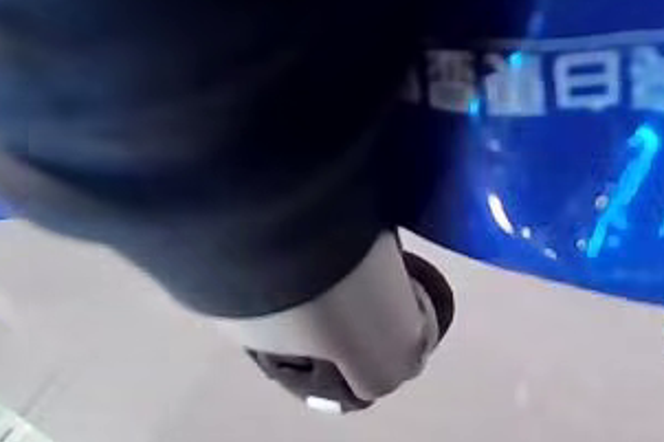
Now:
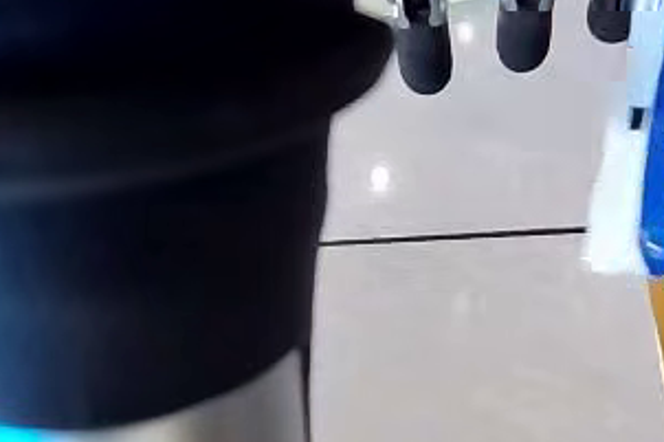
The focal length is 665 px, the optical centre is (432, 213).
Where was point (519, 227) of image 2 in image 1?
hidden
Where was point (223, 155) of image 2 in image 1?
on the gripper
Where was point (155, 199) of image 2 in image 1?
on the gripper
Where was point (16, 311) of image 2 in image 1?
on the gripper
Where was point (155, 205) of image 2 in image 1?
on the gripper
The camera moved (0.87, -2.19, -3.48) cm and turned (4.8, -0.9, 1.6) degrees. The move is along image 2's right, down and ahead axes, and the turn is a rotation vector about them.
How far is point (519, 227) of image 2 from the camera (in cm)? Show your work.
In image 1: hidden, so can't triangulate
Estimated depth ~ 57.0 cm
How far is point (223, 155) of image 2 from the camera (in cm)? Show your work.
In image 1: it moves with the camera, so can't triangulate
Estimated depth ~ 6.6 cm
